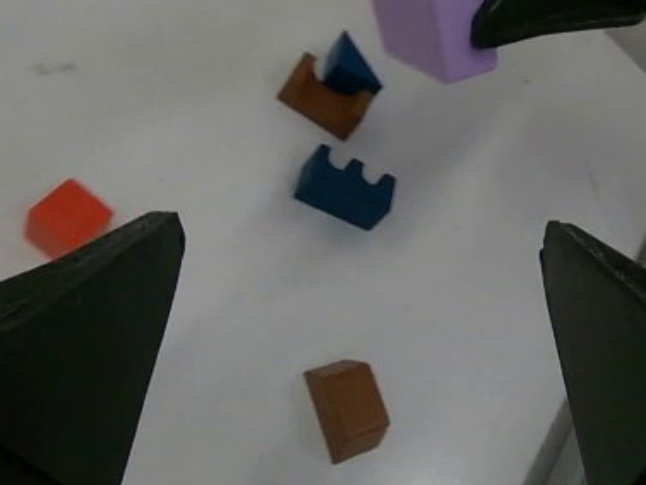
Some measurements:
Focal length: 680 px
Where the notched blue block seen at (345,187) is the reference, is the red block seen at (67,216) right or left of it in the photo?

Left.

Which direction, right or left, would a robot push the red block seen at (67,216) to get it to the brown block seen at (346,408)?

Right.

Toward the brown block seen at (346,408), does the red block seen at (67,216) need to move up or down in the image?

Down.

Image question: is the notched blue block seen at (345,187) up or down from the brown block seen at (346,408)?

Up.

